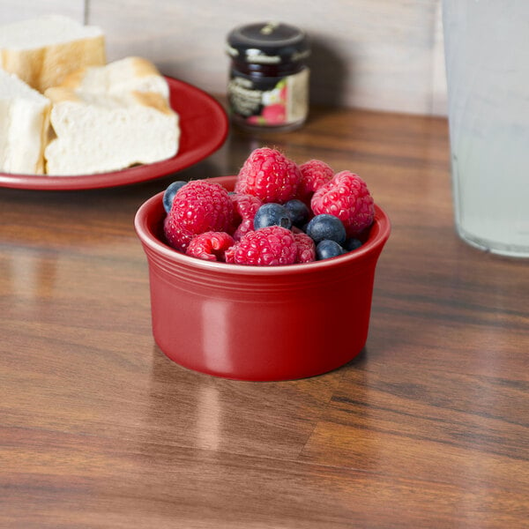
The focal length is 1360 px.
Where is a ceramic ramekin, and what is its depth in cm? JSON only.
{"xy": [258, 307], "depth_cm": 50.4}
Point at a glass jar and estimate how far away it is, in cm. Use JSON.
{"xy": [268, 77], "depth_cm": 75.1}
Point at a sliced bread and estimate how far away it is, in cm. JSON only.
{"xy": [108, 131], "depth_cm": 67.9}
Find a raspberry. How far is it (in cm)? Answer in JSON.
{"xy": [264, 248], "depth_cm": 49.7}
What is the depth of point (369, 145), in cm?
75.3
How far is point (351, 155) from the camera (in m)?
0.736
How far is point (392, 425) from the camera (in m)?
0.502
